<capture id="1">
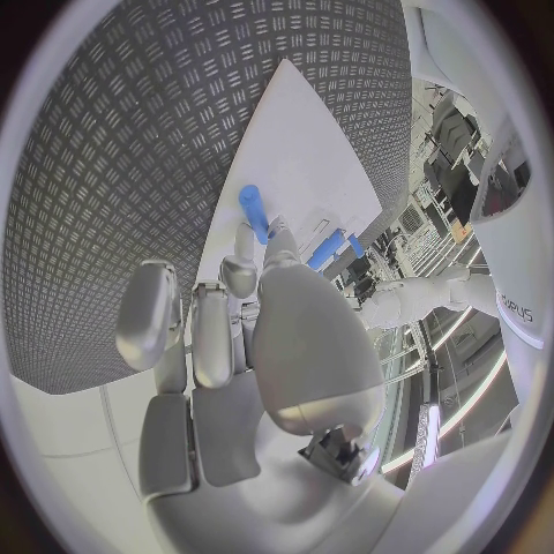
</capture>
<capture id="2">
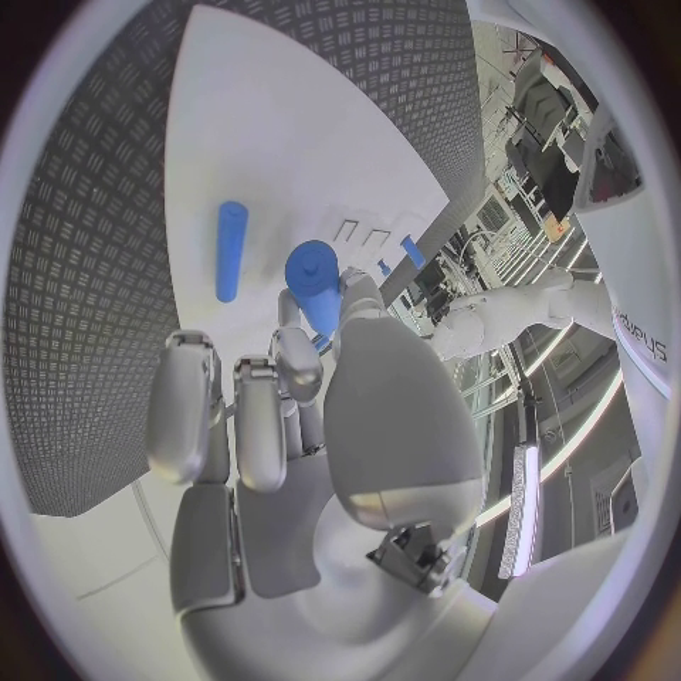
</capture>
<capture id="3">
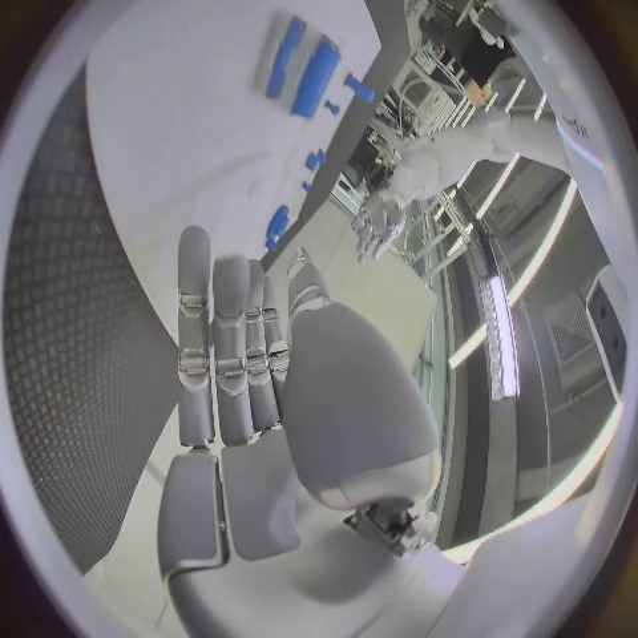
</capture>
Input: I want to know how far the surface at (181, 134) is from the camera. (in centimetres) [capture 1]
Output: 5.7 cm
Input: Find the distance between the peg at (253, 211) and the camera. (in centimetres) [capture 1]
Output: 10.7 cm
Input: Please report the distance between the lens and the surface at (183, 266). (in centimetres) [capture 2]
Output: 8.4 cm
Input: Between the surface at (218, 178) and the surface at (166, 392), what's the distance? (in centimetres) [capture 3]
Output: 30.9 cm
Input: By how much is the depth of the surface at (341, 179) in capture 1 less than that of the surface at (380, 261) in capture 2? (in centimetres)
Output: 11.8 cm
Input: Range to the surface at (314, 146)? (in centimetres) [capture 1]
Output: 9.8 cm
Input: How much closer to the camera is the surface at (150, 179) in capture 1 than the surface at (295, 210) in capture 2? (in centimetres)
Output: 4.7 cm
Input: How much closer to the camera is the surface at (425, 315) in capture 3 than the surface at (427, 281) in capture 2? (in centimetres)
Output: 40.9 cm
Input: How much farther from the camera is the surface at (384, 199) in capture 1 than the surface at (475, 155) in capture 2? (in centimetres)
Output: 7.2 cm
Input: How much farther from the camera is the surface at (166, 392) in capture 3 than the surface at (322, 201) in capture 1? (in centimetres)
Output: 9.8 cm
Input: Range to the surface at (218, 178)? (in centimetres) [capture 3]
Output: 11.7 cm
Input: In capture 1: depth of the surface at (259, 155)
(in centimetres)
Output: 8.6 cm
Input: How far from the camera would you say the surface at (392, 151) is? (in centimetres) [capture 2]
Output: 11.5 cm
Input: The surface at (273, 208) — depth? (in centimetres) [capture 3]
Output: 26.7 cm
